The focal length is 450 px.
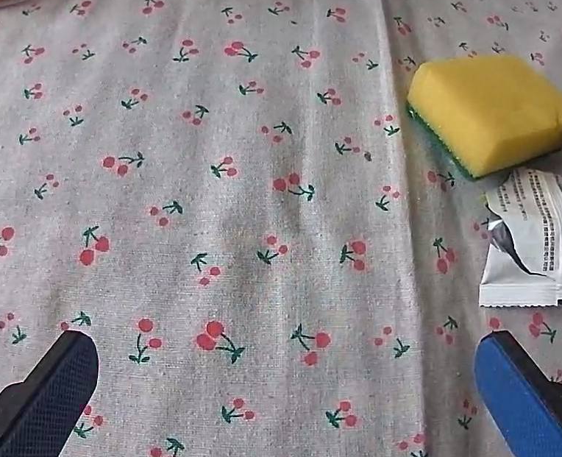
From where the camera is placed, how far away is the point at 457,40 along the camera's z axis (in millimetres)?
264

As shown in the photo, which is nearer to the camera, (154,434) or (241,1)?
(154,434)

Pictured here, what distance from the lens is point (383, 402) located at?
16.6 centimetres

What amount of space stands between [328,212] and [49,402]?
0.14m

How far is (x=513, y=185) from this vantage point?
0.21 m

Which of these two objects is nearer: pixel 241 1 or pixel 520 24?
pixel 241 1

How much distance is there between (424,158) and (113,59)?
17.0cm

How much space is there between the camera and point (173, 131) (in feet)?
0.67

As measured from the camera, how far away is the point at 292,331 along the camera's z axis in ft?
0.57

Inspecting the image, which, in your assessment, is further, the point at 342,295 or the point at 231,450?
the point at 342,295

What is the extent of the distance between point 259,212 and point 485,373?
117 mm

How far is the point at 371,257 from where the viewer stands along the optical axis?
19.0cm

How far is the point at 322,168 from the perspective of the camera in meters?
0.20

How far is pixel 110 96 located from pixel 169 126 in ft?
0.12

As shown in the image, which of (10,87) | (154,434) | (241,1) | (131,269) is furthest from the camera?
(241,1)

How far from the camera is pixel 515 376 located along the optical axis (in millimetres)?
86

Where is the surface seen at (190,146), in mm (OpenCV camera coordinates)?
(-42, -38, 202)

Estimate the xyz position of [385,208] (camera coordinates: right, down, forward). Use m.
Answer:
(0.047, -0.009, 0.200)

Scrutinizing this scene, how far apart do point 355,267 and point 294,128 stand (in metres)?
0.07

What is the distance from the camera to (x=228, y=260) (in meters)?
0.18

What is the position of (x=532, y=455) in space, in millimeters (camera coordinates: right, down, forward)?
(52, 48, 74)

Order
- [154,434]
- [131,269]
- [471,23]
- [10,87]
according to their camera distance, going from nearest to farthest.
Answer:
[154,434] < [131,269] < [10,87] < [471,23]

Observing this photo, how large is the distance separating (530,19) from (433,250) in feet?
0.77
